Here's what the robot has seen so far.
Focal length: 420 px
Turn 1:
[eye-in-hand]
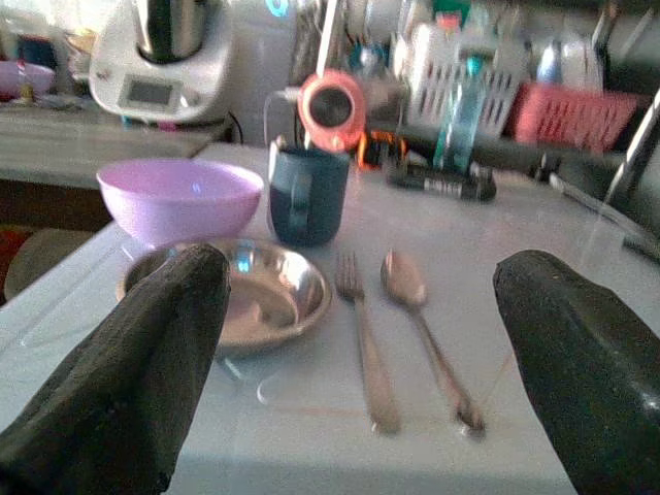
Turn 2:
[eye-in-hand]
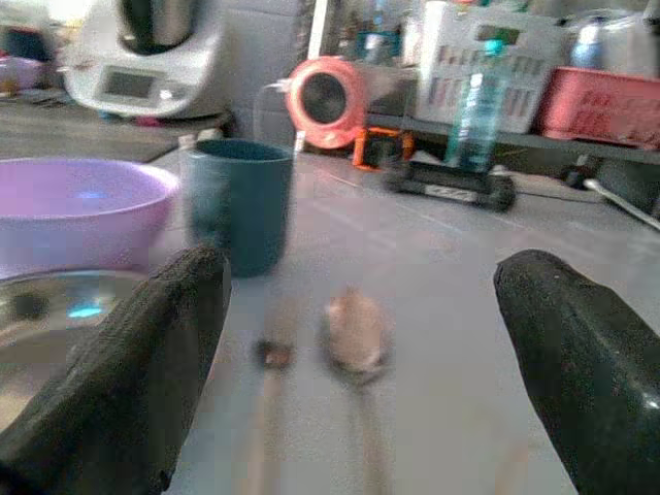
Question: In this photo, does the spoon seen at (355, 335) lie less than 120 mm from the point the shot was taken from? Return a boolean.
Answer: false

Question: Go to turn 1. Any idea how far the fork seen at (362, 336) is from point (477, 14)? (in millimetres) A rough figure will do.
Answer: 985 mm

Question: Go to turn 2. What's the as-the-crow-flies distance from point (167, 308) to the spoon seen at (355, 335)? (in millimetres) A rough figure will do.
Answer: 188 mm

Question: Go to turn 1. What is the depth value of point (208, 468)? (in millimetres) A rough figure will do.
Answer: 193 mm

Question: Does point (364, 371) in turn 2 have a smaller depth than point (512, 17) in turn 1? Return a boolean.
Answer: true

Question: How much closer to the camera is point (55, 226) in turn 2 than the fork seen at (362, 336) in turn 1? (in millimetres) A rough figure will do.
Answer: 71 mm

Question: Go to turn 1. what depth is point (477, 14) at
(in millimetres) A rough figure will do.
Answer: 998 mm

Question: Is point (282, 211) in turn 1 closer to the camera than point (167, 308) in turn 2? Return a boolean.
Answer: false

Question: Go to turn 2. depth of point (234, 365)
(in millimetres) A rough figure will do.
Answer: 229 mm

